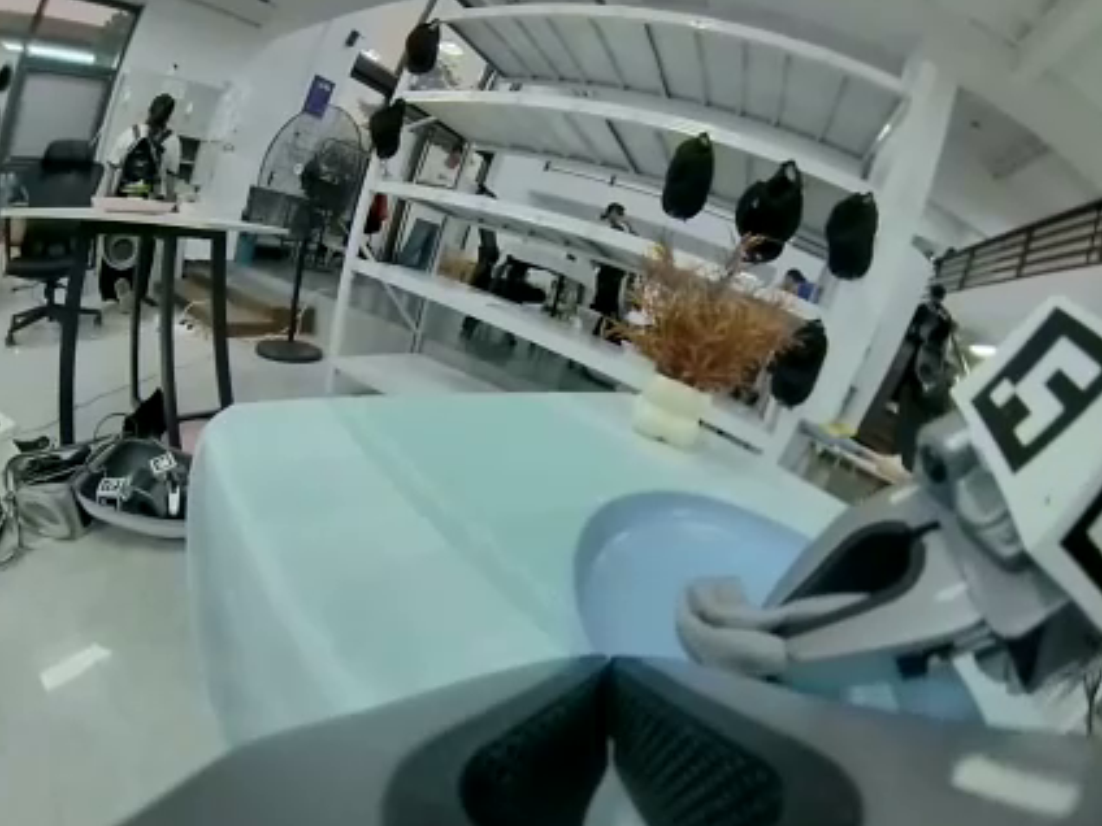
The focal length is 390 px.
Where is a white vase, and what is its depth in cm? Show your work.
Position in the image: (669, 411)
Endpoints: (636, 399), (700, 422)
Size in pixels = sqrt((700 - 636)^2 + (422 - 399)^2) = 68 px
Actual size: about 8.8 cm
Distance from the camera = focal length * actual size / size in pixels = 390 * 8.8 / 68 = 50.5 cm
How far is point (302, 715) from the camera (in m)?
0.095
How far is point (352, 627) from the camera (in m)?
0.131
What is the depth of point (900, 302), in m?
2.818
